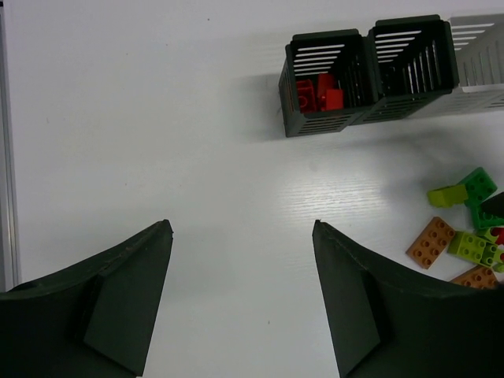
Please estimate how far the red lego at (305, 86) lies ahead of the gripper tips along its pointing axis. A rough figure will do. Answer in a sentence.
For the fingertips to be even with the red lego at (305, 86), the arm must advance 26 centimeters.

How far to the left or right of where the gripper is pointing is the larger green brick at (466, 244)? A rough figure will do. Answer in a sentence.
Measured sideways from the fingers, the position of the larger green brick at (466, 244) is 28 centimeters right.

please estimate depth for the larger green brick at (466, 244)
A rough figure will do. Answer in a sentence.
Seen from the camera, the larger green brick at (466, 244) lies at a depth of 39 centimeters.

